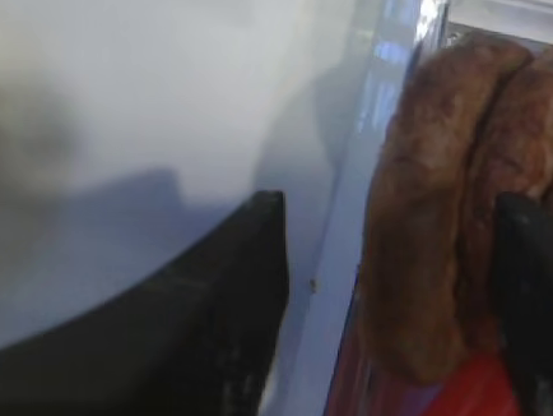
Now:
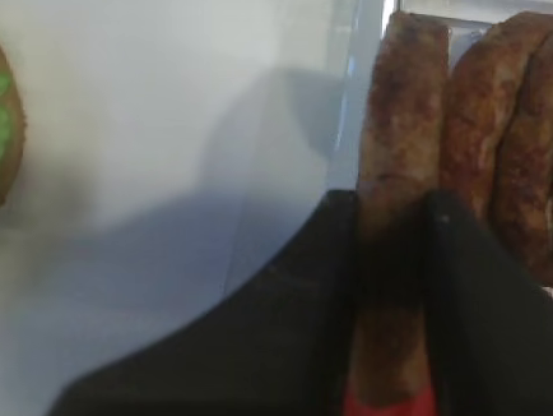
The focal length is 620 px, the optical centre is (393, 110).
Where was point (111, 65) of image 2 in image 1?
[88, 55]
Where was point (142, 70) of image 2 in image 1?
[124, 64]
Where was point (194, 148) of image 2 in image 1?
[179, 160]
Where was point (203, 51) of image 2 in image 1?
[199, 47]
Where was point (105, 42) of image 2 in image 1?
[82, 27]
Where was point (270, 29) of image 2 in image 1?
[280, 28]
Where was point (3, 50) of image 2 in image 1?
out of view
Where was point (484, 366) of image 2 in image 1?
on the gripper
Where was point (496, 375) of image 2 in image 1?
on the gripper
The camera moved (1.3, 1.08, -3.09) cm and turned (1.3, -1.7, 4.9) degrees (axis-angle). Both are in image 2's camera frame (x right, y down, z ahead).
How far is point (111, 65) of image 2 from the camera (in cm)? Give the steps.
Same point in image 1: (88, 55)
Lens distortion: small
With the camera's turn undone = (88, 55) rotated by (-1.3, 1.7, -4.9) degrees = (108, 95)
Parallax in y = 95 - 65 = 30 px
Pixels from centre = 95 - 110 = -15 px
Depth = (focal length × move down - pixels from centre × move ahead) / parallax = (620 × 1.08 - (-15) × (-3.09)) / 30 = (669.6 - 46.35) / 30 = 623.25 / 30 = 20.8 cm
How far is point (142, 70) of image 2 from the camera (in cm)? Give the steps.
Same point in image 1: (124, 64)
Lens distortion: small
With the camera's turn undone = (124, 64) rotated by (-1.3, 1.7, -4.9) degrees = (144, 101)
Parallax in y = 101 - 70 = 31 px
Pixels from centre = 101 - 110 = -9 px
Depth = (focal length × move down - pixels from centre × move ahead) / parallax = (620 × 1.08 - (-9) × (-3.09)) / 31 = (669.6 - 27.81) / 31 = 641.79 / 31 = 20.7 cm
